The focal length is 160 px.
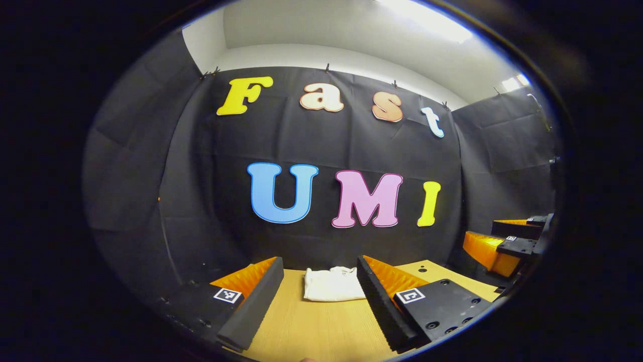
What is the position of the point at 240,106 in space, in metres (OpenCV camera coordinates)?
(-0.438, -0.484, 0.695)

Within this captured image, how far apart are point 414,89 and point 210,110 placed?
1.38 meters

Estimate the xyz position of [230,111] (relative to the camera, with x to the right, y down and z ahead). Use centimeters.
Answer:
(-49.0, -45.4, 68.7)

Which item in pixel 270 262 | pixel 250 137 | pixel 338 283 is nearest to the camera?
pixel 270 262

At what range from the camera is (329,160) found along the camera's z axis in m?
0.73

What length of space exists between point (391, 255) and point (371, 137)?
734mm

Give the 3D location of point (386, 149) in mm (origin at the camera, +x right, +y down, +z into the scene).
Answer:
(334, -206, 759)

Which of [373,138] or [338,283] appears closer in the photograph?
[338,283]

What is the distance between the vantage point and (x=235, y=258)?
70.2 centimetres

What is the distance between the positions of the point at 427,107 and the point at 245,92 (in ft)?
3.86

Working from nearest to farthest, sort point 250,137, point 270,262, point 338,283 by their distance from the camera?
1. point 270,262
2. point 338,283
3. point 250,137

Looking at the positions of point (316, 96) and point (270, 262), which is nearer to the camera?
point (270, 262)

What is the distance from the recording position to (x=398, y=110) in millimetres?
791

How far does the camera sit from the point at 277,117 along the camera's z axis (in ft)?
2.37

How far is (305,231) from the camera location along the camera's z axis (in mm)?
730

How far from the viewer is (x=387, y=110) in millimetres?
784

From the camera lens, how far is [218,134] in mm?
678

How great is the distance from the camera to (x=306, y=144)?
729 millimetres

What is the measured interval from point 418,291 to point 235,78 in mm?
1225

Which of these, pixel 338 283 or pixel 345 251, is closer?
pixel 338 283

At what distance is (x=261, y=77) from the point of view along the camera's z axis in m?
0.72

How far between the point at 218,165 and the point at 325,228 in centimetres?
63.6

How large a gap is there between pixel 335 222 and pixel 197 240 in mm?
736
